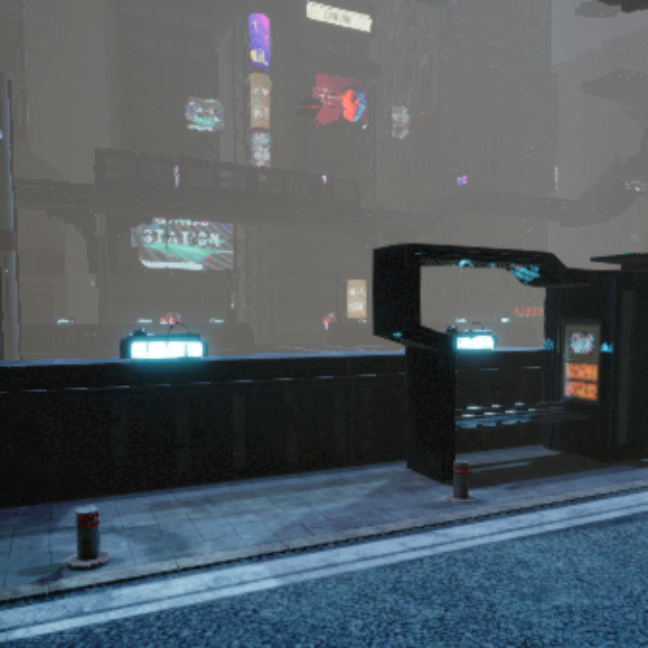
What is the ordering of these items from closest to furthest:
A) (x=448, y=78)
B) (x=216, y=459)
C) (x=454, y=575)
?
(x=454, y=575)
(x=216, y=459)
(x=448, y=78)

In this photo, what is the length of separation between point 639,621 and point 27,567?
20.4 ft

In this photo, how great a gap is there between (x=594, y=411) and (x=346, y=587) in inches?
278

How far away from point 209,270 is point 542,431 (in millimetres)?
52954

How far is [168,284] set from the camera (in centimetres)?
6127

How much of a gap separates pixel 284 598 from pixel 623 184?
222 feet

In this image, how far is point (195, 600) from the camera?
5859 mm

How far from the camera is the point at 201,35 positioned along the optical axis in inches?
2495

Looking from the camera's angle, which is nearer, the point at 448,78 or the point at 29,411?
the point at 29,411

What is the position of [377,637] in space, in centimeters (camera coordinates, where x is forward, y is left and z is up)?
(507, -46, -268)

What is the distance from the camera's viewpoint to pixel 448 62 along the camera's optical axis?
72559 millimetres

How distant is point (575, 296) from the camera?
38.1ft

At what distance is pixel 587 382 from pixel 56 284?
58850 mm

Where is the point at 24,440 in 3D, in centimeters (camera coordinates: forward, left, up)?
(900, 423, -169)

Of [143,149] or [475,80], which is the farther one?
[475,80]

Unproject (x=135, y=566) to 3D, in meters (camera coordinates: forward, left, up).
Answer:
(6.68, 2.02, -2.64)

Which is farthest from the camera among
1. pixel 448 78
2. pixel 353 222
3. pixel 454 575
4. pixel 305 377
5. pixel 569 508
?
pixel 448 78

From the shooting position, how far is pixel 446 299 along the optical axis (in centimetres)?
7276

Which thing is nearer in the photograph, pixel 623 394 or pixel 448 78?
pixel 623 394

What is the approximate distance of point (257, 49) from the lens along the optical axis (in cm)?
6512

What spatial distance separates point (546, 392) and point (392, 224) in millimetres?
48726

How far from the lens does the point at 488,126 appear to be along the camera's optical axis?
74.6 meters

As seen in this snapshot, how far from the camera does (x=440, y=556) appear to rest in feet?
22.3
